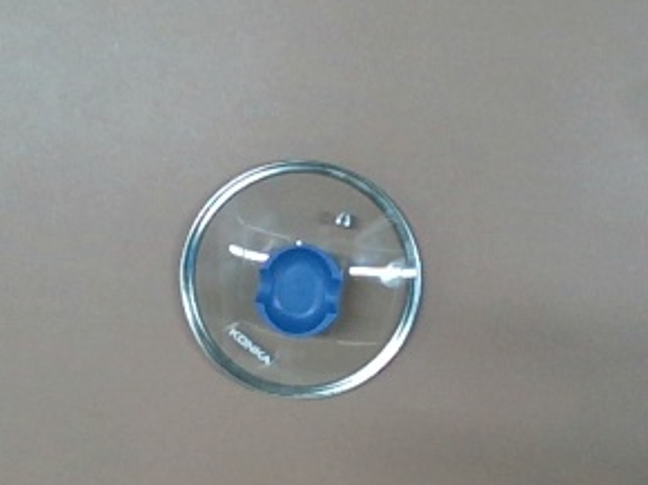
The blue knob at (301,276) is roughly 5.5 centimeters across.
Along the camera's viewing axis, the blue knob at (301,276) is 57.2 centimeters out.
